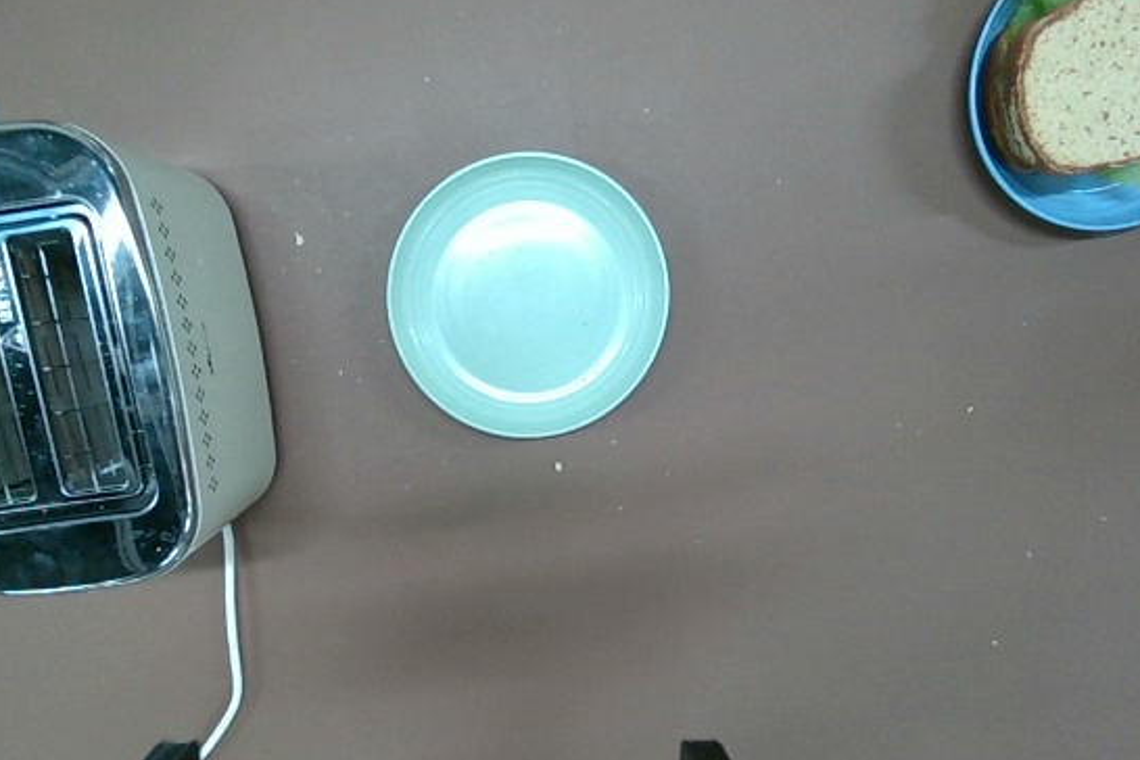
> The gripper's maximum opening is 40 cm. Is the blue plate at pixel 527,291 narrow enough to go between the fingers?
A: Yes B: No
A: Yes
> If the bread slice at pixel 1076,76 stays put, which way does the blue plate at pixel 527,291 go to reach it, right or left?
A: left B: right
B: right
> For the bread slice, the stationary target, which direction must the toaster be moved horizontally in the image?
A: right B: left
A: right
